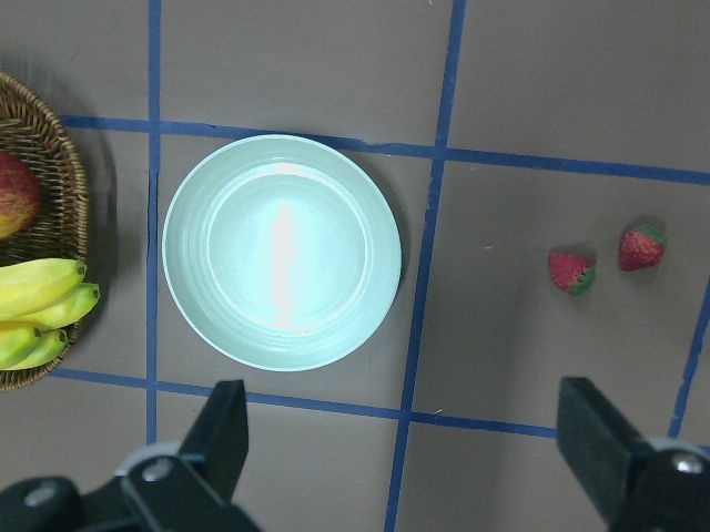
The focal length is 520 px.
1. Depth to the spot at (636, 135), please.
Its depth is about 16.1 inches.
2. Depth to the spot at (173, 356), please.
Its depth is about 18.8 inches.
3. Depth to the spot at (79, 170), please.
Its depth is about 16.0 inches.
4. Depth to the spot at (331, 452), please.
Its depth is about 19.3 inches.
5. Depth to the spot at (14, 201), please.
Its depth is about 15.7 inches.
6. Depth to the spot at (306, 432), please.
Its depth is about 19.1 inches.
